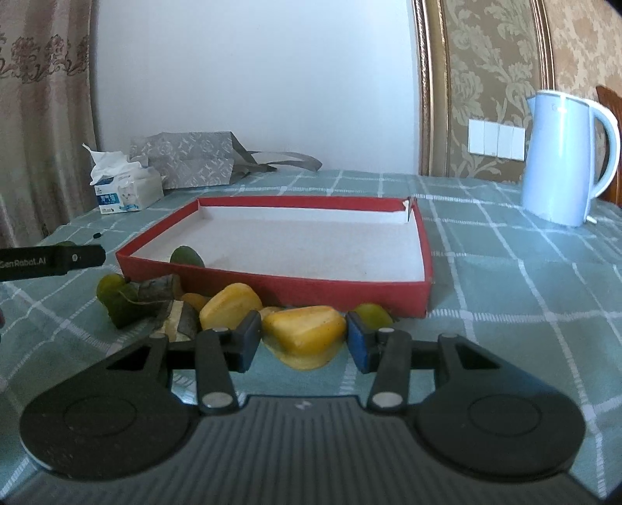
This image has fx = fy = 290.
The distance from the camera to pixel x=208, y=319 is 19.9 centimeters.
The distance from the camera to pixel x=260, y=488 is 3.3 centimeters.
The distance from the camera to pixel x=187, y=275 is 25.0 centimeters.
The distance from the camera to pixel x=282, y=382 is 17.2 centimeters.
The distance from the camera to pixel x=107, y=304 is 20.8 centimeters.
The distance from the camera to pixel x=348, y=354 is 19.1 centimeters.
